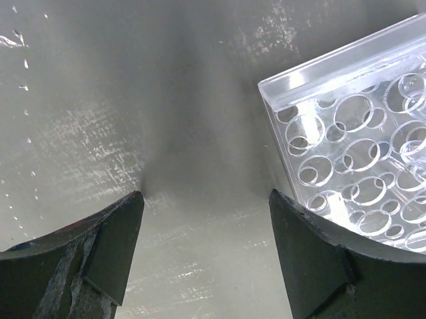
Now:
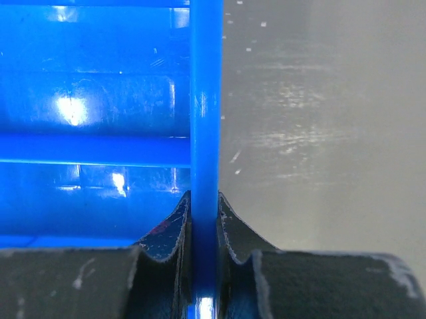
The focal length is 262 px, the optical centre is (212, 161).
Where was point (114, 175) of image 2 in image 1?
out of view
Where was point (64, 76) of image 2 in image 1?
out of view
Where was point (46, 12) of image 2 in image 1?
out of view
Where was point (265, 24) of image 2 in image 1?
[34, 172]
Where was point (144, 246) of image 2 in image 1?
on the gripper
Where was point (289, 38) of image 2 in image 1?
[64, 176]
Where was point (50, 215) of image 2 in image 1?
out of view
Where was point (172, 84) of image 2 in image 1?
out of view
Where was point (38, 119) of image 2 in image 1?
out of view
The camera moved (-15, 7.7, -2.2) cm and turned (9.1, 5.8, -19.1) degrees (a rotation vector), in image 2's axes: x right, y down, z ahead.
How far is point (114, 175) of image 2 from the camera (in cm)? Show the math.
Match in image 1: out of view, so can't triangulate
Depth: about 18.5 cm
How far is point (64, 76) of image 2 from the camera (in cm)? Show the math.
Match in image 1: out of view, so can't triangulate
Depth: about 16.6 cm
